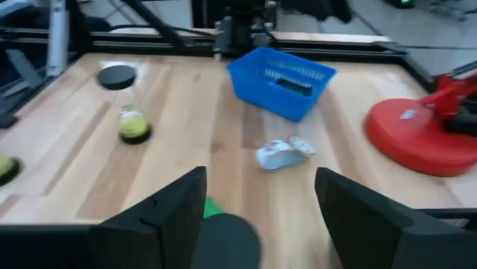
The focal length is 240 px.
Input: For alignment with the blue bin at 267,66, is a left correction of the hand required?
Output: no
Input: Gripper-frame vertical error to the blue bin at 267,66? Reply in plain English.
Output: 0.6 in up relative to the gripper axis.
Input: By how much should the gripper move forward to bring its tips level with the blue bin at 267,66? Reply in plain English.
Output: That'd be 15.6 in.
